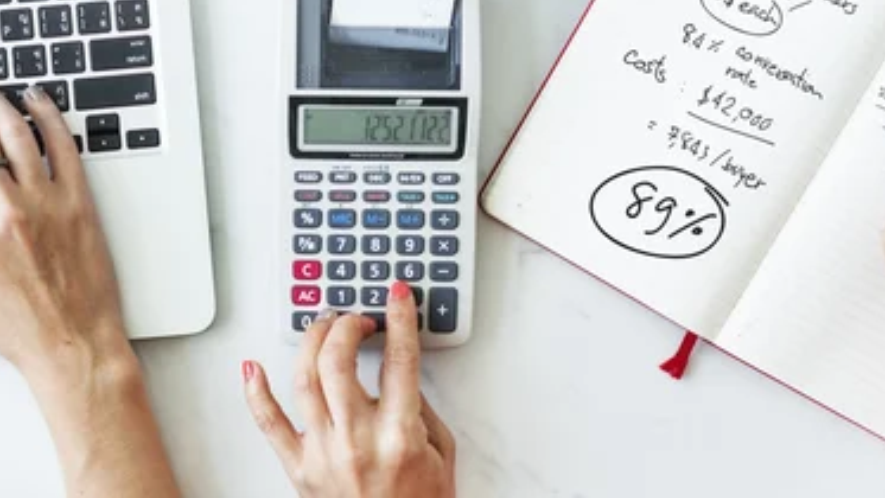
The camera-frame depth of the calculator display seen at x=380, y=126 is 97.6 cm.
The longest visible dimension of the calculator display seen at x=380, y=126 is 7.3 cm.
